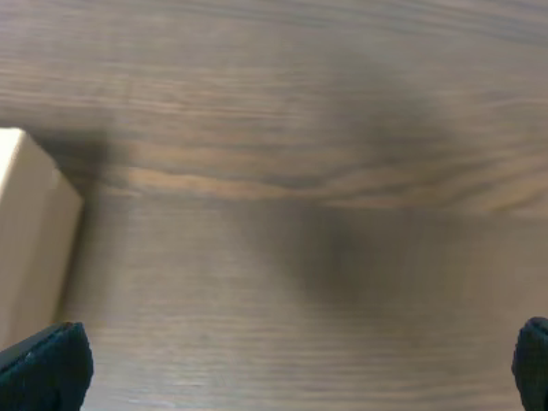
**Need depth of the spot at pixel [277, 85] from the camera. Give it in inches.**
About 15.7in.

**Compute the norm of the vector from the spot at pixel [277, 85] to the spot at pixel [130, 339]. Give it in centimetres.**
About 23.9cm.

